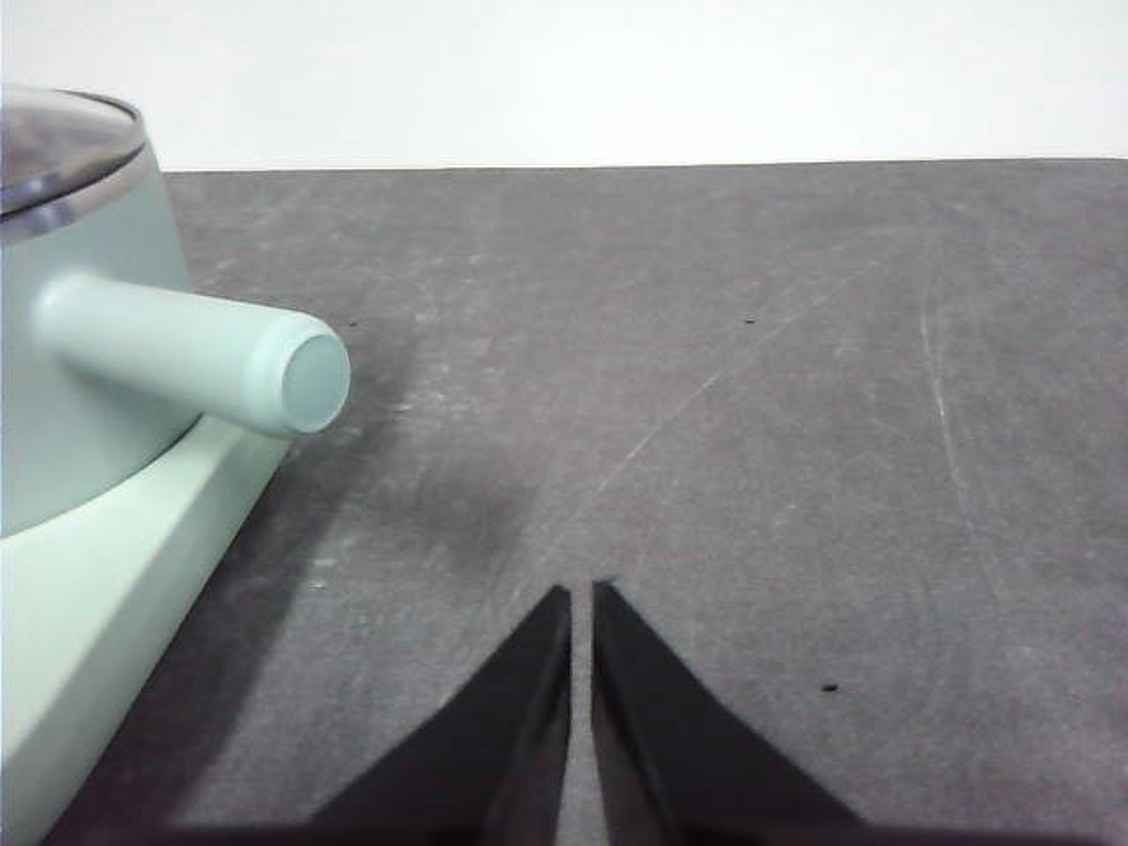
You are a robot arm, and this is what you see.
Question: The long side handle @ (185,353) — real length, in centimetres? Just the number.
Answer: 8.7

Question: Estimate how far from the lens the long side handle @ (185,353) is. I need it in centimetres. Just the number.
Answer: 19.3

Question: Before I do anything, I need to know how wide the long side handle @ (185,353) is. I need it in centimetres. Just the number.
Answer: 2.8

